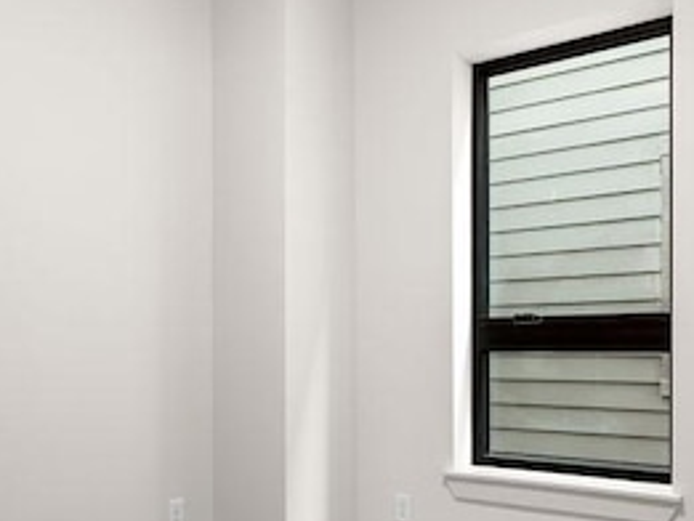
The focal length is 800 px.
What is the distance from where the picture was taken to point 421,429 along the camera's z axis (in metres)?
3.04

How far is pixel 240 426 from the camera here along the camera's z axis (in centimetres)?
300

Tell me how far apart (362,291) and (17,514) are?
153 centimetres

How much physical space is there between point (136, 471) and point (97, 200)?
96 centimetres

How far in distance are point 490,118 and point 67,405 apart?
6.22ft

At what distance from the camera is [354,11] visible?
3411 mm

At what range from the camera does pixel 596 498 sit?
8.53 ft

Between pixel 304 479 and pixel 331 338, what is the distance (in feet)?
1.84

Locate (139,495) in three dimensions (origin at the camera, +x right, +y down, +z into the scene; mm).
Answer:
(-749, 853, 2788)

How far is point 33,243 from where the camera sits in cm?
257

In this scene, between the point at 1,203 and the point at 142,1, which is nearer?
the point at 1,203

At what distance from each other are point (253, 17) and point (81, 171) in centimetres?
92

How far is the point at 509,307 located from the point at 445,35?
3.43 ft

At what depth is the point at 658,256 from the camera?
108 inches

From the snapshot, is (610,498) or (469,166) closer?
(610,498)

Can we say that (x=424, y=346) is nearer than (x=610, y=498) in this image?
No

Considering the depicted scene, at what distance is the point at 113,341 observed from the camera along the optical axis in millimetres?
2766

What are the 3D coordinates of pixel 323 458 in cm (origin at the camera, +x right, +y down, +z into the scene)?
(-10, 78, 305)

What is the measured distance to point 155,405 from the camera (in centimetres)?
289

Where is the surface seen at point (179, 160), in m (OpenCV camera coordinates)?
(-0.63, -0.36, 3.09)

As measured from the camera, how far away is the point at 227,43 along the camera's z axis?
3227mm
